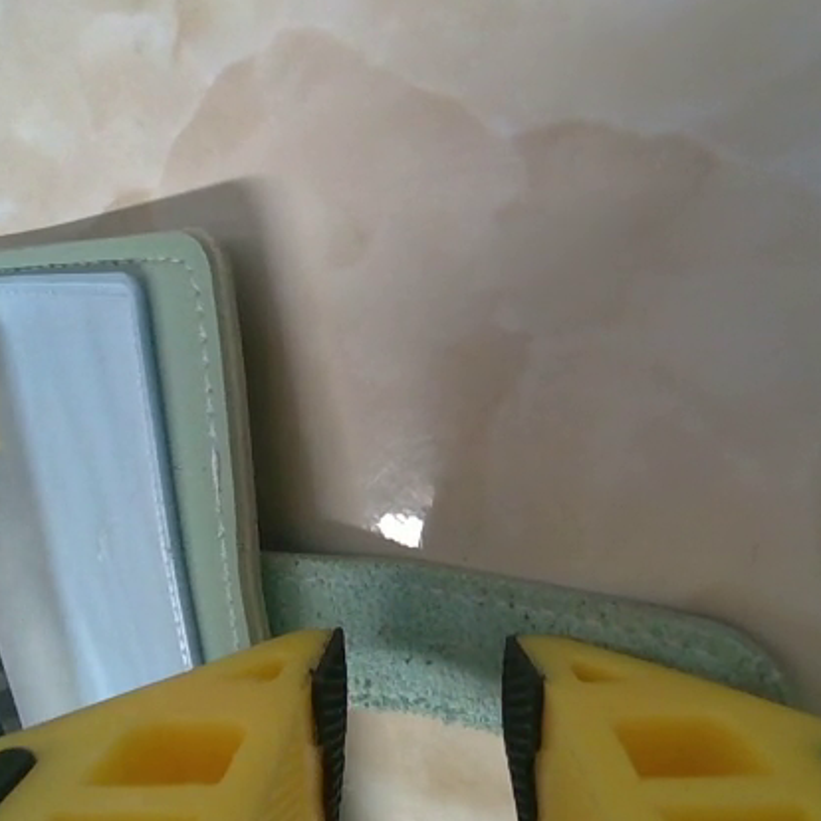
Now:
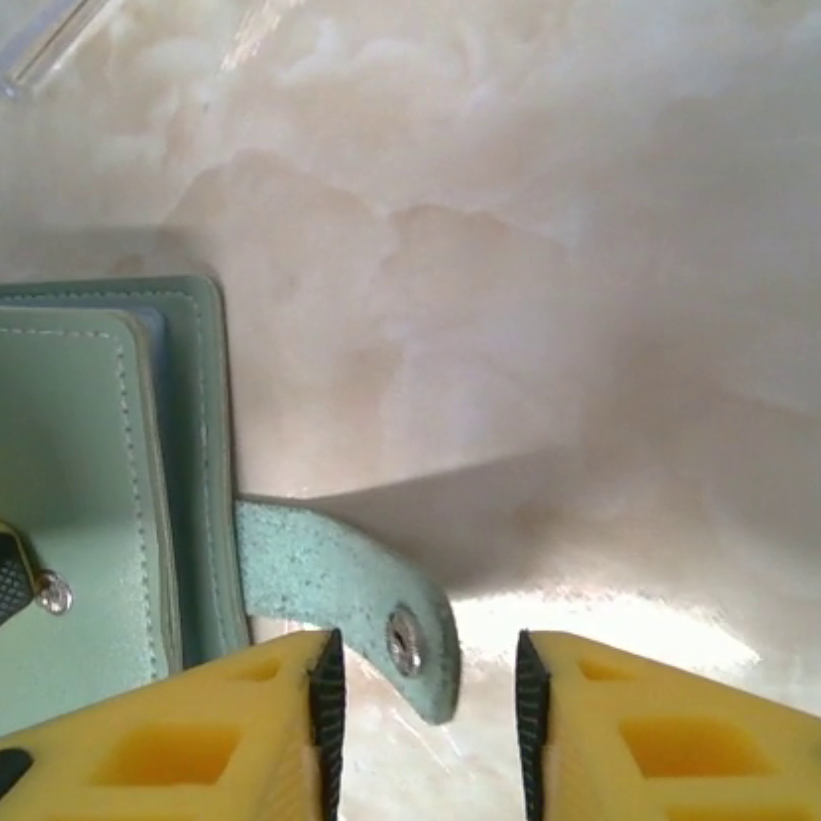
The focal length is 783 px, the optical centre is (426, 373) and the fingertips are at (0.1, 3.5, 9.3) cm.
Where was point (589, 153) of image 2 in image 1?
out of view
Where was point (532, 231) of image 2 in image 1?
[762, 166]
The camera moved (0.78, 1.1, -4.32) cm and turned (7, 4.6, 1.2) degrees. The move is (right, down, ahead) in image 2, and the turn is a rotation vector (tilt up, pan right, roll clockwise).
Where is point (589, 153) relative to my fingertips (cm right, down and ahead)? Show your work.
Same point in image 1: out of view, so can't triangulate
Estimated depth ≈ 10.9 cm
Right of the camera = (x − centre x) × depth ÷ focal length = (589 − 426) × 10.9 ÷ 783 = 2.3 cm
Down from the camera = (y − centre y) × depth ÷ focal length = (153 − 373) × 10.9 ÷ 783 = -3.1 cm
Offset = (right, down, depth) − fingertips = (2.3, -3.1, 10.9) − (0.1, 3.5, 9.3) = (2.2, -6.6, 1.6) cm
Between the fingers? no
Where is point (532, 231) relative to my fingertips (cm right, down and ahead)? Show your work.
Same point in image 1: (762, 166)
Lens distortion: small
Corrected for the turn = (762, 166) rotated by (-7, -4.6, -1.2) degrees = (680, 264)
Shift in x = 680 − 532 = 148 px
Pixels from centre = 680 − 426 = 254 px
Depth = (focal length × move right − pixels from centre × move ahead) ÷ shift = (783 × 0.78 − 254 × (-4.32)) ÷ 148 = (610.74 − (-1097.28)) ÷ 148 = 1708.02 ÷ 148 = 11.5 cm
Right of the camera = (x − centre x) × depth ÷ focal length = (532 − 426) × 11.5 ÷ 783 = 1.6 cm
Down from the camera = (y − centre y) × depth ÷ focal length = (231 − 373) × 11.5 ÷ 783 = -2.1 cm
Offset = (right, down, depth) − fingertips = (1.6, -2.1, 11.5) − (0.1, 3.5, 9.3) = (1.5, -5.6, 2.2) cm
Between the fingers? no
